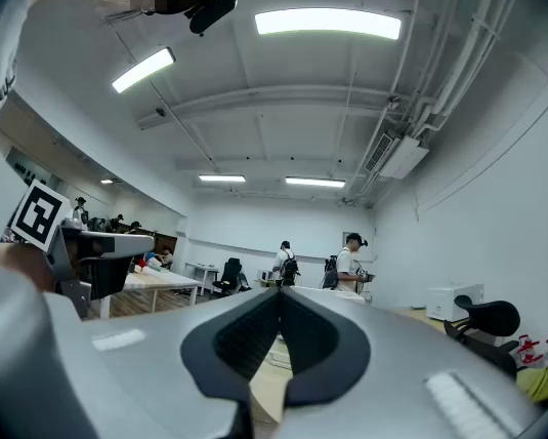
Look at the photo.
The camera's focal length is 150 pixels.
**Question:** What's the distance to point (376, 153) from the camera position (meters)? Tell me briefly.
**Answer:** It's 2.09 metres away.

**Question:** Camera-wise, point (320, 154) or point (172, 154), which is closer? Tell me briefly.
**Answer:** Point (320, 154) is in front.

**Question:** How far is point (235, 102) from where the picture was taken (meters)? Tell me briefly.
**Answer:** Roughly 2.19 metres from the viewpoint.

**Question:** what's the gap in depth from point (213, 105) to point (169, 196)
Measure in meters. Tell me briefly.
**Answer:** The gap is 1.77 metres.

**Question:** How far is point (408, 184) from me, looking through this camera (meters)? Tell me briefly.
**Answer:** Depth: 2.44 metres.

**Question:** If you measured straight from point (213, 105) to point (320, 154) with a ruler, what would you get (meters)? Tell me briefly.
**Answer:** Roughly 2.34 metres in a straight line.

**Question:** Distance, point (408, 184) to point (235, 102) (meters)? Tell me briefly.
**Answer:** Around 3.64 metres, point to point.

